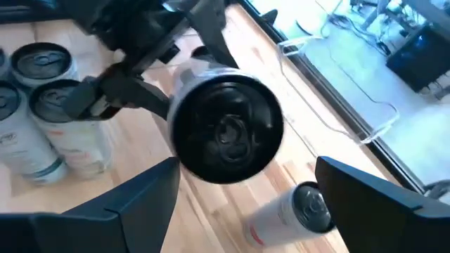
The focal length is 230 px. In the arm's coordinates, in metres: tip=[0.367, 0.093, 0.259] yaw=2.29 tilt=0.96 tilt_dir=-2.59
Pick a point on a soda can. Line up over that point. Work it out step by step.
Soda can: at (43, 62)
Going straight down, the gripper lands at: (246, 171)
Error right in the image ≈ -0.190 m
Error up in the image ≈ 0.144 m
Image right, in the arm's axes = (cos(yaw), sin(yaw)) = (cos(2.29), sin(2.29)) = (-0.659, 0.752)
Image up, in the arm's axes = (-sin(yaw), cos(yaw)) = (-0.752, -0.659)
Move = error right · image right + error up · image up = -0.190 · (-0.659, 0.752) + 0.144 · (-0.752, -0.659) = (0.017, -0.238) m
New position = tip + move = (0.367, 0.093) + (0.017, -0.238) = (0.384, -0.145) m
Length of the move = √(0.017² + (-0.238)²) = 0.239 m
Lined up before the move (within 0.02 m)? 0.239 ≥ 0.02, so no
